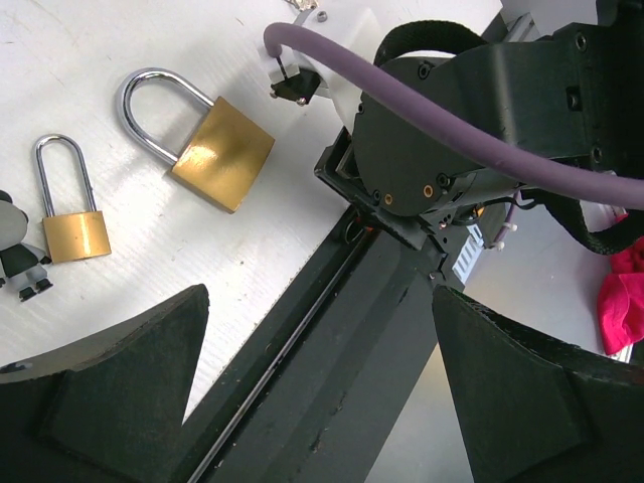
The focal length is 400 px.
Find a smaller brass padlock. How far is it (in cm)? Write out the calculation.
Location: (76, 236)
Endpoints: (54, 135), (81, 258)
Size in pixels = sqrt((81 - 54)**2 + (258 - 135)**2) = 126 px
Real size ~ 7.3 cm
Depth = focal length * real size / size in pixels = 400 * 7.3 / 126 = 23.2 cm
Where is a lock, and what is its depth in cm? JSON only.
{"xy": [219, 163], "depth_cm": 26.4}
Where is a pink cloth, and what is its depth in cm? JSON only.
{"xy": [620, 301], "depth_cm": 61.7}
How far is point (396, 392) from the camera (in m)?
0.36
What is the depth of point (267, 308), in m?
0.30
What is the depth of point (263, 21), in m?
0.31
